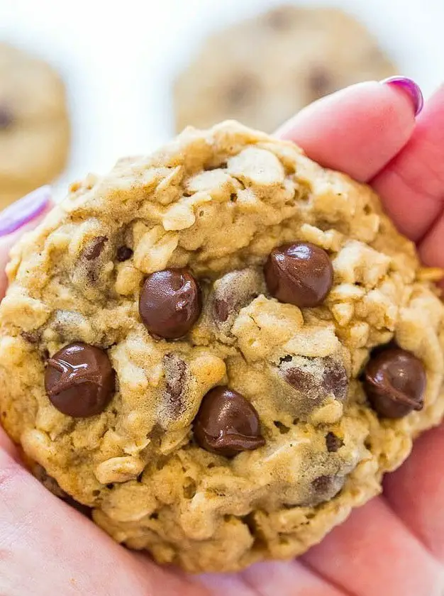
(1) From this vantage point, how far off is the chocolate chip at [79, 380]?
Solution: about 17.2 centimetres
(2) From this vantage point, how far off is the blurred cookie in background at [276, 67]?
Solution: about 30.4 centimetres
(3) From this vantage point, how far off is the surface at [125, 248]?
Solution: about 18.2 centimetres
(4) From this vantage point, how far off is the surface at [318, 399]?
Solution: about 17.7 centimetres
